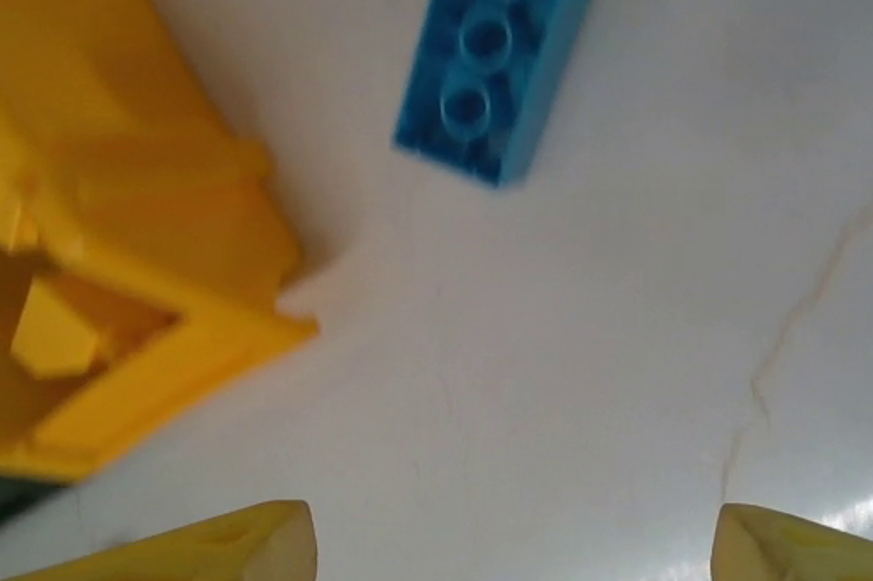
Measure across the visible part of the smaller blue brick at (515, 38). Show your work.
Real size ≈ 3.5 cm
Endpoints: (427, 13), (569, 53)
Size in pixels = √((569 − 427)² + (53 − 13)²) = 148 px
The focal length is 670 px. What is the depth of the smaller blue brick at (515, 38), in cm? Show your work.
Distance = focal length × real size ÷ size in pixels = 670 × 3.5 ÷ 148 = 15.8 cm
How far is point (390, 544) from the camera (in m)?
0.231
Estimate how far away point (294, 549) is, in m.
0.086
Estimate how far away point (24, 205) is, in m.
0.140
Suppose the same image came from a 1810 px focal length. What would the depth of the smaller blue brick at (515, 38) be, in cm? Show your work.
Distance = focal length × real size ÷ size in pixels = 1810 × 3.5 ÷ 148 = 42.8 cm
